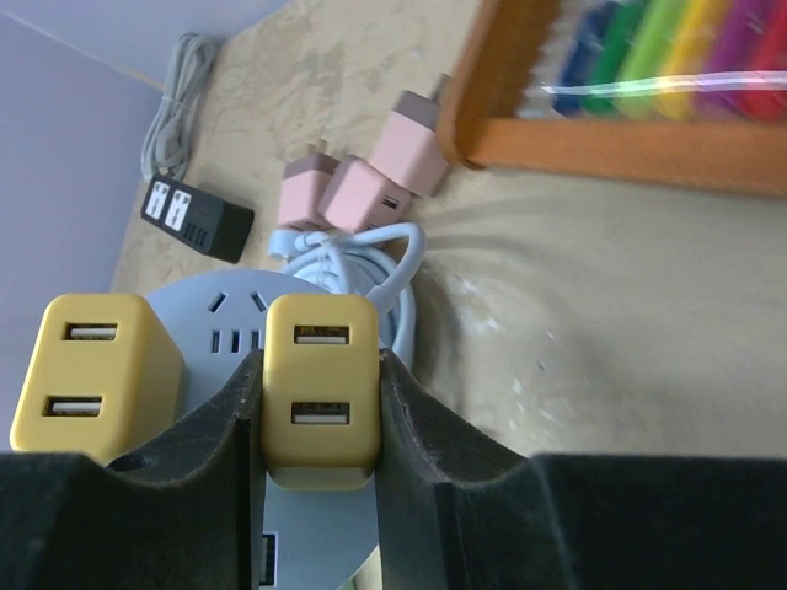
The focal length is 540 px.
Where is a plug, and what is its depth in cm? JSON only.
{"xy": [320, 402], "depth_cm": 11.2}
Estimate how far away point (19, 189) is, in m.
0.706
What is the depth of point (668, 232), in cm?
19.4
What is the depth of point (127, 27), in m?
0.637
